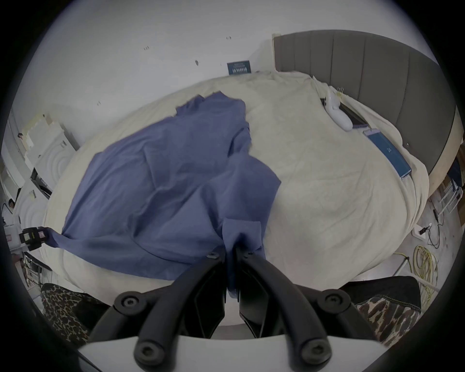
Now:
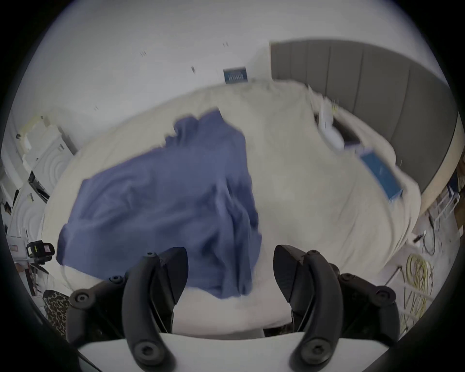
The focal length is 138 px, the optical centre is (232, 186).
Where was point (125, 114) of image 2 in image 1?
[129, 108]
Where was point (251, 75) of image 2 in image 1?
[255, 68]
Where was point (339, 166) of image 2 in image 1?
[349, 142]
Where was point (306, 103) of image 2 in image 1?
[312, 89]
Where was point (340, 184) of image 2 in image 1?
[352, 158]
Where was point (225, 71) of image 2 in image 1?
[229, 64]
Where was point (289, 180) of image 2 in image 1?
[302, 152]
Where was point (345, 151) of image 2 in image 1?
[353, 130]
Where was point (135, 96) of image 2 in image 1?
[139, 89]
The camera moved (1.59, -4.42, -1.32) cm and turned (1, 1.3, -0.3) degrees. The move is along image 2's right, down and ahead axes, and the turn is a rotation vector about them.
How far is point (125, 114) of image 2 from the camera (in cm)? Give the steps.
Match in image 1: (129, 108)
Lens distortion: too large to triangulate
Depth by eye ≈ 86.4 cm
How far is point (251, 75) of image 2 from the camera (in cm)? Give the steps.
Match in image 1: (255, 68)
Lens distortion: too large to triangulate
Depth by eye ≈ 86.7 cm
